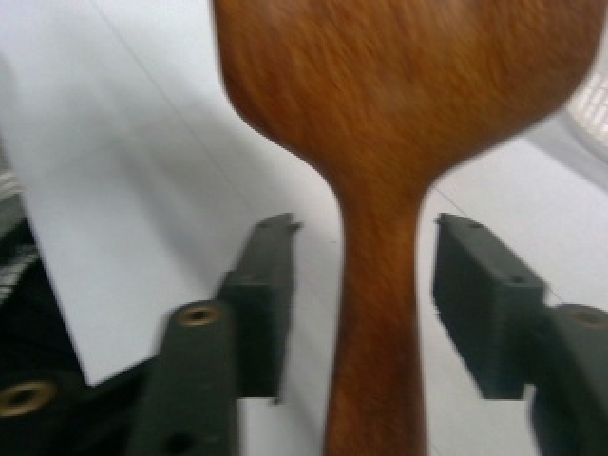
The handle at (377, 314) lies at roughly 86 mm from the camera.
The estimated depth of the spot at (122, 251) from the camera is 232 mm.
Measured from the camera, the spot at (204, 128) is 278 mm away.
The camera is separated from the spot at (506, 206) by 221 mm.
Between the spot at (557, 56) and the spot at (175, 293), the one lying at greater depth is the spot at (175, 293).
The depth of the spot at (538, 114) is 84 mm.
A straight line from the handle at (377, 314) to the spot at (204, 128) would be 225 mm long.
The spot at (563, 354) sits 60 mm from the camera.
